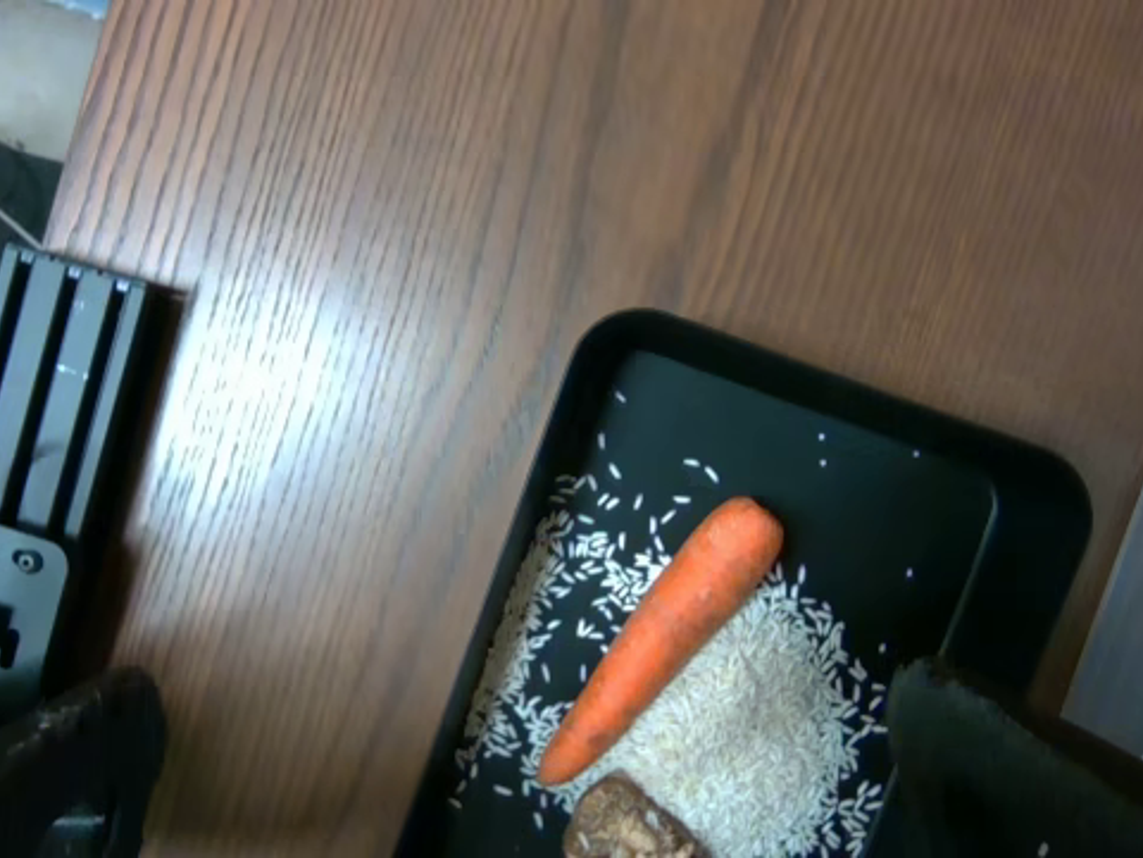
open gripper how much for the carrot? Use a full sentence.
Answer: The carrot is roughly 0.026m across.
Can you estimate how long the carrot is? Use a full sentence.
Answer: Based on the photo, the length of the carrot is estimated at 0.134m.
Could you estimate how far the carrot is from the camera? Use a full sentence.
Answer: The z-distance from the camera to the carrot is 0.280m.
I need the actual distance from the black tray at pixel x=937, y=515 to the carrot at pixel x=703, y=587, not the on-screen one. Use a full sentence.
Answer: The 3D distance between the black tray at pixel x=937, y=515 and the carrot at pixel x=703, y=587 comes to 0.100m.
